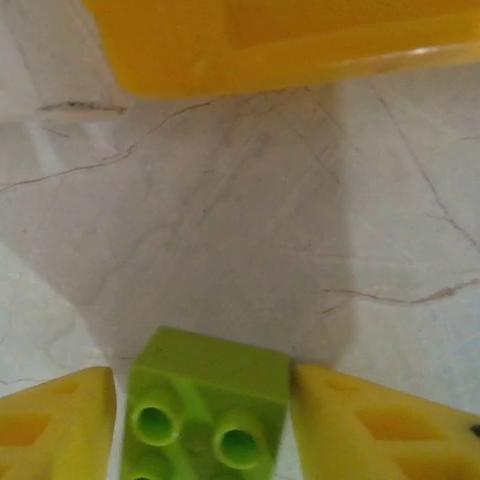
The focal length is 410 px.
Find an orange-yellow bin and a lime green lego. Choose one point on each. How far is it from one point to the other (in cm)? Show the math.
Orange-yellow bin: pixel (282, 27), depth ≈ 4.5 cm
Lime green lego: pixel (209, 398), depth ≈ 7.9 cm
Difference across the image ≈ 5.5 cm
Depth difference = 7.9 − 4.5 = 3.4 cm
Total distance = √(difference across the image² + depth difference²) = √(5.5² + 3.4²) = 6.5 cm
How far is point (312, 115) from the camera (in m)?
0.08
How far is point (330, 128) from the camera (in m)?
0.08
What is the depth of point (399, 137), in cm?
7.9
